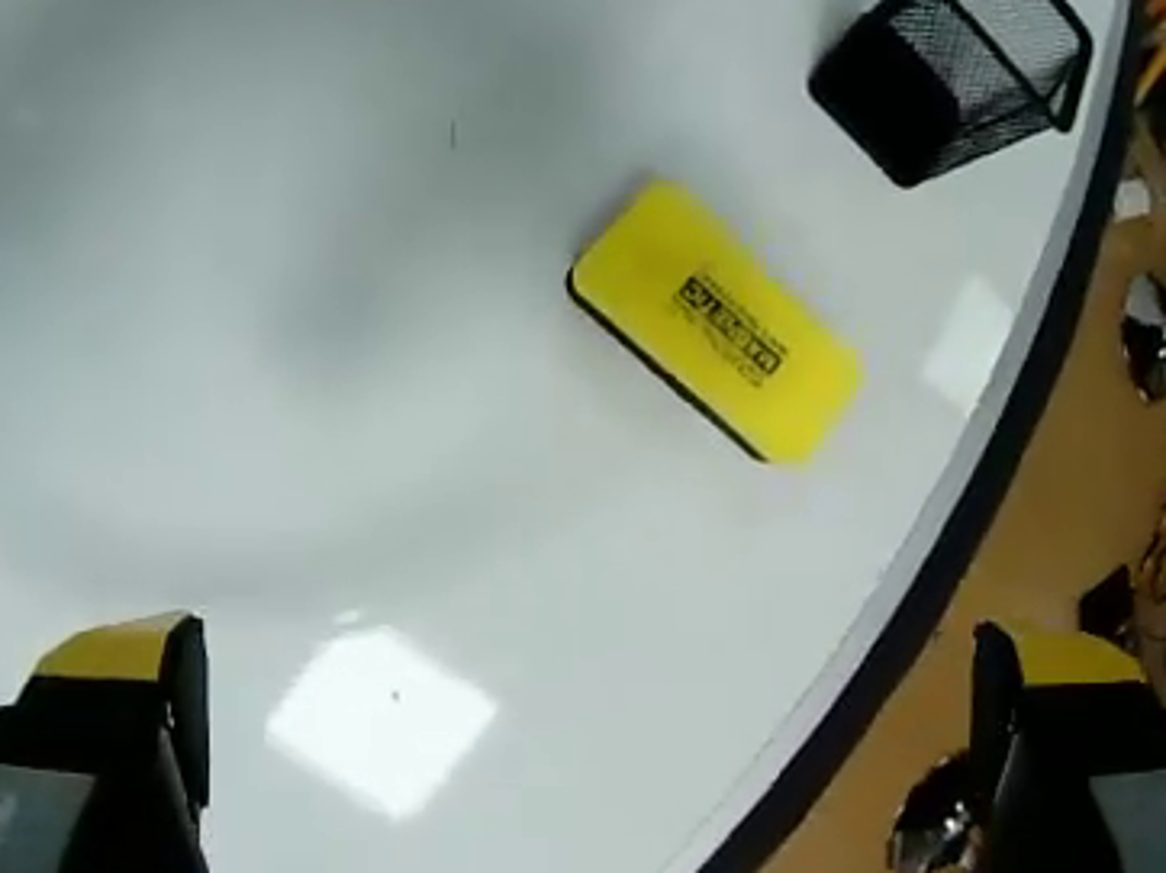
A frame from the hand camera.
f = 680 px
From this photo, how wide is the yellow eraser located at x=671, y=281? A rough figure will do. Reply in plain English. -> About 5 centimeters.
